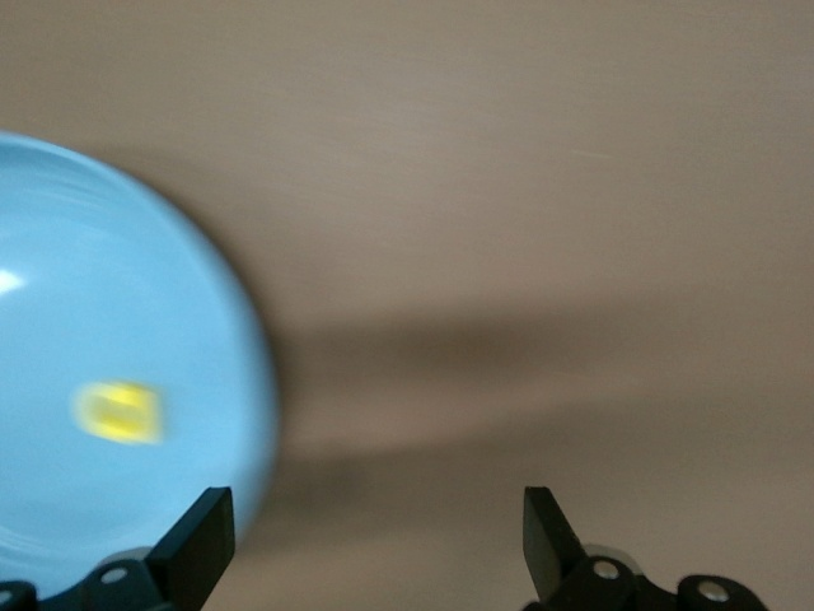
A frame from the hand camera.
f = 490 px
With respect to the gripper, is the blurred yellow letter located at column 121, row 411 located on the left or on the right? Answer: Easy: left.
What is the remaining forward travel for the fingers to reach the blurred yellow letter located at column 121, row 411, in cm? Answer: That'd be 4.6 cm.
